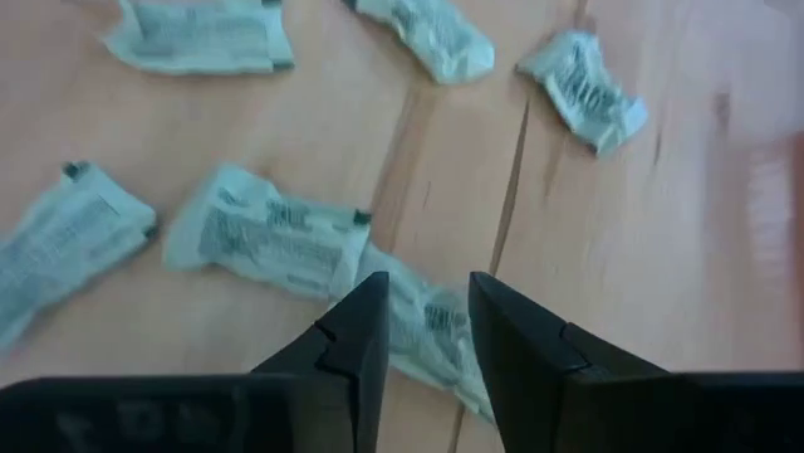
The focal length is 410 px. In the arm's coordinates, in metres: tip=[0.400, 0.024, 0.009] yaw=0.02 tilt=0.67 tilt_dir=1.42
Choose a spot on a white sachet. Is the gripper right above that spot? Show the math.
White sachet: at (604, 115)
Going straight down, the gripper lands at: (426, 301)
Gap right in the image ≈ 0.070 m
Gap up in the image ≈ 0.070 m
Image right, in the arm's axes = (cos(yaw), sin(yaw)) = (cos(0.02), sin(0.02)) = (1.000, 0.020)
Image up, in the arm's axes = (-sin(yaw), cos(yaw)) = (-0.020, 1.000)
Move = gap right × image right + gap up × image up = 0.070 × (1.000, 0.020) + 0.070 × (-0.020, 1.000) = (0.069, 0.071) m
New position = tip + move = (0.400, 0.024) + (0.069, 0.071) = (0.469, 0.095) m
Length of the move = √(0.069² + 0.071²) = 0.099 m
Lined up (within 0.02 m)? 0.099 ≥ 0.02, so no
